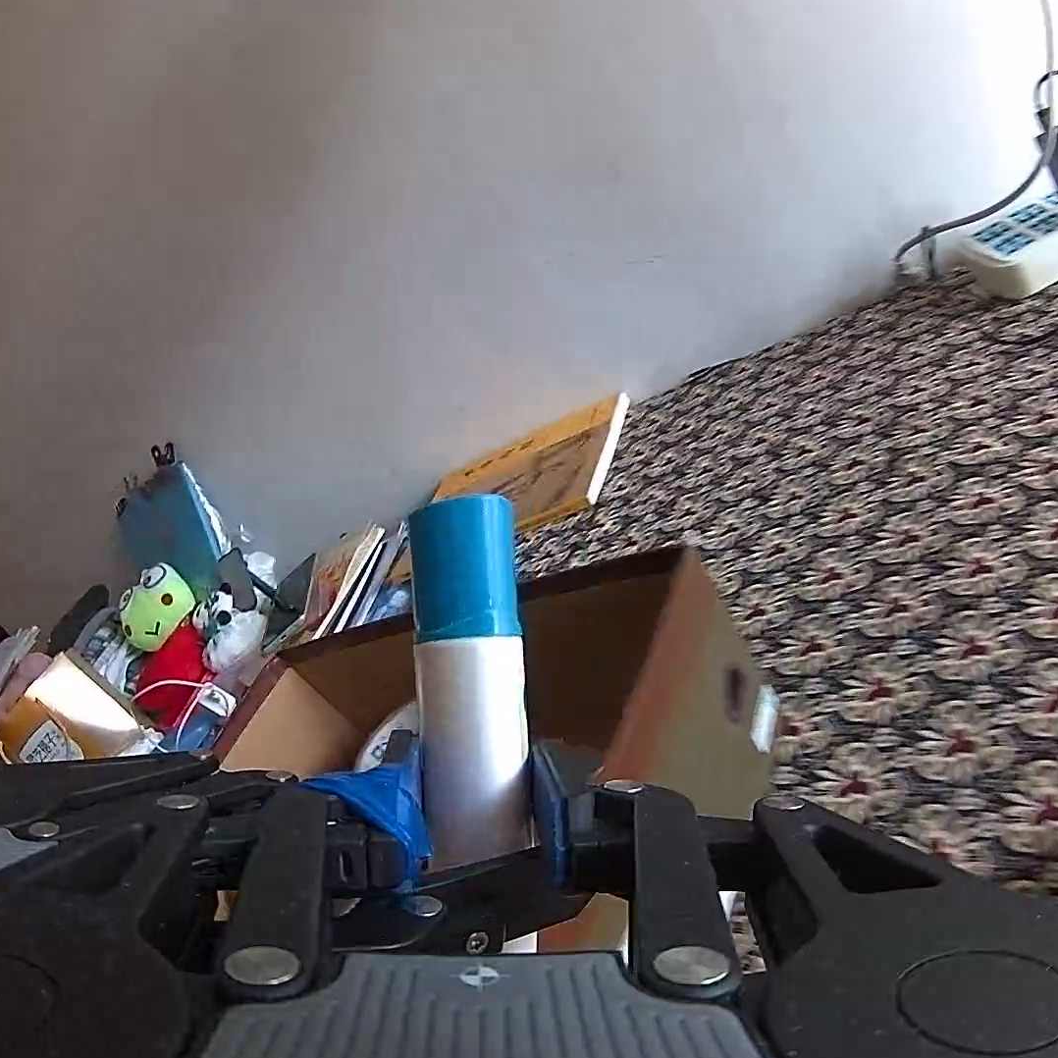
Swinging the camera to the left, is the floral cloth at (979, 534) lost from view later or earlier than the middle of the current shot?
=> earlier
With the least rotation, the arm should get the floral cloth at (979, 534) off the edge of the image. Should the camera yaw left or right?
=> left
